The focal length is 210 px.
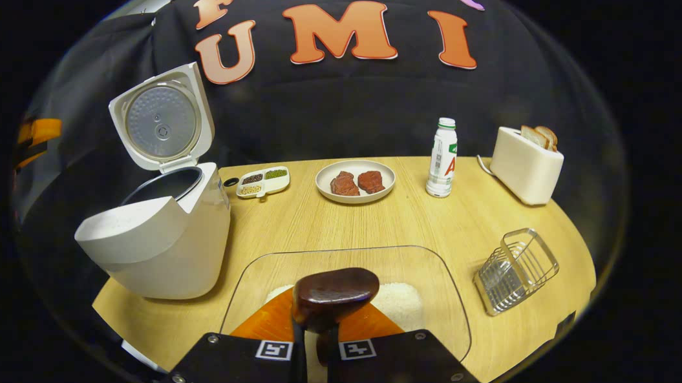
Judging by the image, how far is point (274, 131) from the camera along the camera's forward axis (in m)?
0.763

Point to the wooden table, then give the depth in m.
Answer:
(461,216), 0.385 m

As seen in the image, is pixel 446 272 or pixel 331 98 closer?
pixel 446 272

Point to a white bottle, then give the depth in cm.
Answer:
[441, 159], 40.7 cm

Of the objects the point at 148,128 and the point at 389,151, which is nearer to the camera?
the point at 148,128

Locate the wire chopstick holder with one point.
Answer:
(512,270)

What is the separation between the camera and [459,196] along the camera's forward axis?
0.450m

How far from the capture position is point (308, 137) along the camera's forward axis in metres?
0.772

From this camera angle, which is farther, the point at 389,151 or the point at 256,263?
the point at 389,151

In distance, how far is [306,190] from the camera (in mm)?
545

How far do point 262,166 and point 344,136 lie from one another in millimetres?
335

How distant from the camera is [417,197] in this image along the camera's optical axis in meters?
0.467

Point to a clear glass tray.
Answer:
(299, 265)

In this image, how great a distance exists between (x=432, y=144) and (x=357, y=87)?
1.156ft

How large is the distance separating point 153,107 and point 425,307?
61.1 centimetres

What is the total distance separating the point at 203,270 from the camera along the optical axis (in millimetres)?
225

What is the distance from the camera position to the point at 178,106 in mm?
282

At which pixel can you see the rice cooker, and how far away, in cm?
(157, 248), 15.7 cm

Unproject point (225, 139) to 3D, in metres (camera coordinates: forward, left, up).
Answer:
(0.798, 0.503, 0.270)

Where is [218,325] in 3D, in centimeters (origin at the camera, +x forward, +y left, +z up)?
(20.0, 16.8, -22.2)

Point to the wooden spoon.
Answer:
(335, 290)

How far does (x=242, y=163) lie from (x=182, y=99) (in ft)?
2.040

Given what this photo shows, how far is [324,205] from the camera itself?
1.557 feet
